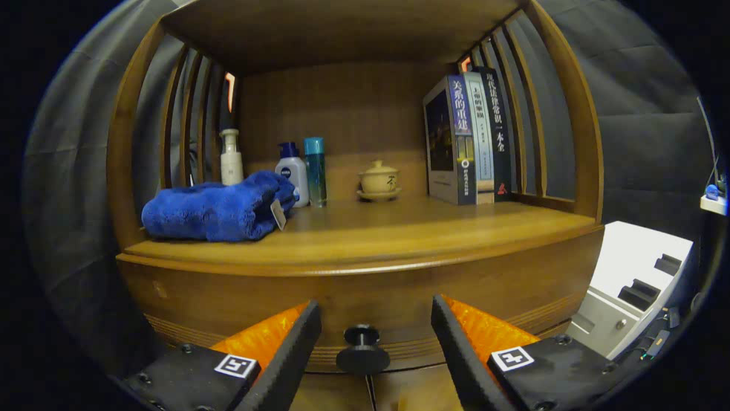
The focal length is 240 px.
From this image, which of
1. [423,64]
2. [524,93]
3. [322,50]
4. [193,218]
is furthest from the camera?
[423,64]

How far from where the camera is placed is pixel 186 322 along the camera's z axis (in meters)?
0.165

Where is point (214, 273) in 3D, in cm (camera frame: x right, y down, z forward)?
(-11.9, 6.1, 15.8)

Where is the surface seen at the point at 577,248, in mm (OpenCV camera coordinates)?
(215, 50, 171)

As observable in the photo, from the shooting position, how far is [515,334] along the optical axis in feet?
0.265

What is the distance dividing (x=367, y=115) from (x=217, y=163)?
32.0cm

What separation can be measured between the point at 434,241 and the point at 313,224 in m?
0.149

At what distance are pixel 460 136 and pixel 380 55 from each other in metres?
0.292

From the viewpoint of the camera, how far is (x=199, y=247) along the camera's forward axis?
194mm

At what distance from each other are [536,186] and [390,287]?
0.264 metres

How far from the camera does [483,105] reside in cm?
31.1

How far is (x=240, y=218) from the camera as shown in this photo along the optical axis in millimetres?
193

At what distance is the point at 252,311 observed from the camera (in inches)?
6.36

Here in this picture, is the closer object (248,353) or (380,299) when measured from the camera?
(248,353)

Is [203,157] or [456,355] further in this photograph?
[203,157]

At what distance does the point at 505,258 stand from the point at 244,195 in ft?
0.763

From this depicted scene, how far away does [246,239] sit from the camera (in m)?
0.209

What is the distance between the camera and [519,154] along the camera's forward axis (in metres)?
0.303

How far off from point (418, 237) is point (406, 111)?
0.381 m

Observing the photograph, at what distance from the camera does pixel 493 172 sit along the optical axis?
32.9cm

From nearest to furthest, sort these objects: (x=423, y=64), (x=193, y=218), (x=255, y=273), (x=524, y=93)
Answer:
(x=255, y=273), (x=193, y=218), (x=524, y=93), (x=423, y=64)

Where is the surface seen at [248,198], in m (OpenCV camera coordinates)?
(-0.107, -0.007, 0.204)

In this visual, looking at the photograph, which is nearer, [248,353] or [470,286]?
[248,353]
